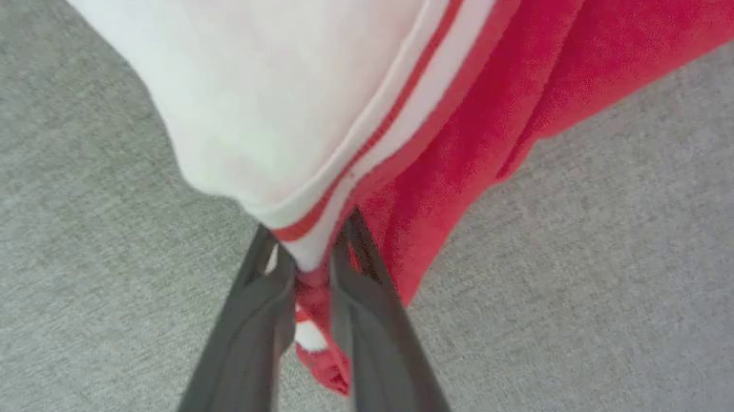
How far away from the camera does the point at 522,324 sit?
139mm

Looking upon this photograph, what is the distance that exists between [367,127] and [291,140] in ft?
0.05

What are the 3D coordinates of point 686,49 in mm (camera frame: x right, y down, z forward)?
(70, -34, 102)

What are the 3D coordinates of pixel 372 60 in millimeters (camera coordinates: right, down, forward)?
(1, -30, 95)

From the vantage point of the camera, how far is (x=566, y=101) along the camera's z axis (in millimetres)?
104

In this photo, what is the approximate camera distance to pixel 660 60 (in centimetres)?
10.3

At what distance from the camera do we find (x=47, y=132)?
0.10m

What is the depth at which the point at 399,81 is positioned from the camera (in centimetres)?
9.7

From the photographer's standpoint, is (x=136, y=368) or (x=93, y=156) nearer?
(x=93, y=156)

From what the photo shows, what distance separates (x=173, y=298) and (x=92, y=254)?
2.2 centimetres

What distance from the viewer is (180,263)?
114mm

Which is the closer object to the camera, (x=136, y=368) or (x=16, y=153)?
(x=16, y=153)

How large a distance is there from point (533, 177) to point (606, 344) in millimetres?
61

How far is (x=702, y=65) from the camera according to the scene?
11.0 centimetres

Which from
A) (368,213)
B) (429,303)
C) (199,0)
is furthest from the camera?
(429,303)

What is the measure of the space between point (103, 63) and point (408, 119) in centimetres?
6.8

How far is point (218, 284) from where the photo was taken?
118 mm

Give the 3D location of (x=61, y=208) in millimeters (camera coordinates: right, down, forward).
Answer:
(-72, 1, 106)

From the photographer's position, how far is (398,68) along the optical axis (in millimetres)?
96

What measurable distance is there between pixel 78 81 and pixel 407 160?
0.245ft

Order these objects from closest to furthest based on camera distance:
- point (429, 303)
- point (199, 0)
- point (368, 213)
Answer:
point (199, 0) < point (368, 213) < point (429, 303)

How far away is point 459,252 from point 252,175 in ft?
0.19

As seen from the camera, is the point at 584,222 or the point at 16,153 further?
the point at 584,222
